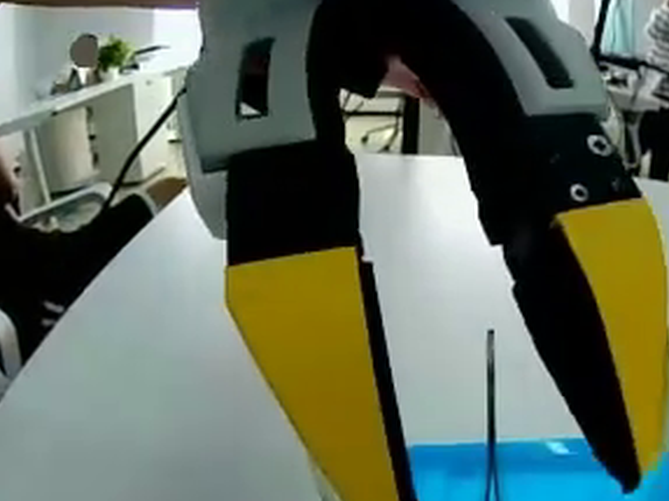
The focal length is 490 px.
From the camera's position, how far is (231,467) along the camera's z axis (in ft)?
0.741

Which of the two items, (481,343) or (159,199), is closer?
(481,343)

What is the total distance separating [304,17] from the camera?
0.099 m

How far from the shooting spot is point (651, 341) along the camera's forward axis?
70 mm

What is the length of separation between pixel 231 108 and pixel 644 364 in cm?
8.8

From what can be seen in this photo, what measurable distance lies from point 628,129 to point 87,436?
2322mm

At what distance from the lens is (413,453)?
16.1cm

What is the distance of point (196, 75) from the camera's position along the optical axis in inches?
3.75

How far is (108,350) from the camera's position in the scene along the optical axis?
0.323 m

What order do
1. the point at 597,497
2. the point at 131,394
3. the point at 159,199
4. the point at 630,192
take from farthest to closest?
the point at 159,199, the point at 131,394, the point at 597,497, the point at 630,192

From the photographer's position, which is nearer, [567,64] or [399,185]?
[567,64]

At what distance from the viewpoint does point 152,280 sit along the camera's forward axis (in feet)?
1.333

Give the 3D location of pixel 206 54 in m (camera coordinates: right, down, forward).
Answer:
(-0.030, -0.042, 0.098)

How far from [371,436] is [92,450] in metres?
0.237

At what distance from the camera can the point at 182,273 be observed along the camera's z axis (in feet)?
1.346

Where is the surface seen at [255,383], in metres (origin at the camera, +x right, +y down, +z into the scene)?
(-0.049, 0.074, 0.281)

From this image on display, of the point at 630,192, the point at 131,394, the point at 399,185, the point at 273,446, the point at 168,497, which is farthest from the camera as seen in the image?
the point at 399,185

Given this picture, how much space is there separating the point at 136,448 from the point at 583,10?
14.302 feet

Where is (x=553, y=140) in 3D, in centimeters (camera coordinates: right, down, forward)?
(3.9, -2.2, 8.3)

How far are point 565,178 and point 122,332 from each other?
0.335 m

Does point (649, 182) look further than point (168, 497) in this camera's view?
Yes

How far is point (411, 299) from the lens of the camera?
0.349 meters

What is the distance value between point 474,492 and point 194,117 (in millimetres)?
157
